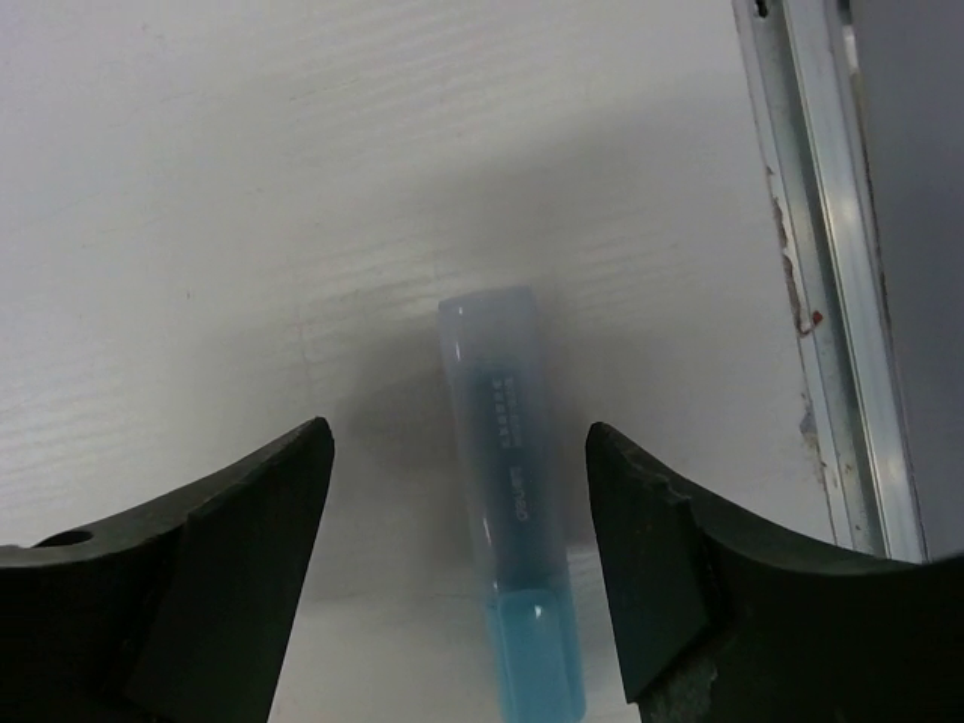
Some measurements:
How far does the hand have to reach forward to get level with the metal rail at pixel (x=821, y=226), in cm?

4.3 centimetres

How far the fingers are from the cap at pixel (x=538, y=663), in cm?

6.4 centimetres

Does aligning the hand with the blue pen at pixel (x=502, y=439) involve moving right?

yep

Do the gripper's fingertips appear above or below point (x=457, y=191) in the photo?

below

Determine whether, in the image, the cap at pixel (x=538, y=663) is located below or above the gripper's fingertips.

below

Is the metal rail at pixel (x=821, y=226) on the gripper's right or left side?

right

